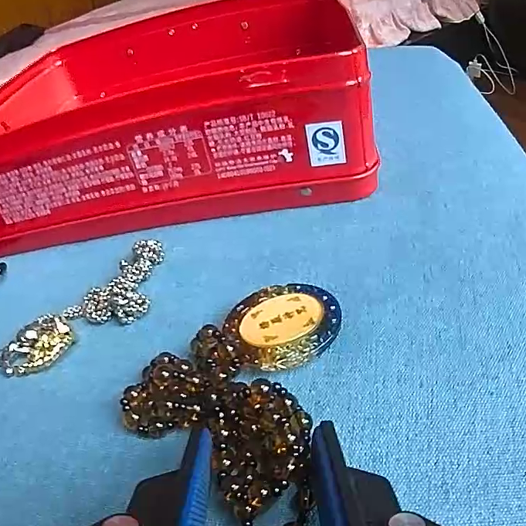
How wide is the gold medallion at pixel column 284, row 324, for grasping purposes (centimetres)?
about 3.6 centimetres

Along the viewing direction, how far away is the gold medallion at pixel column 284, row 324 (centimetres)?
about 15.0 centimetres

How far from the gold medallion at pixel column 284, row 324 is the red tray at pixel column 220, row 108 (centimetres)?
about 8.9 centimetres

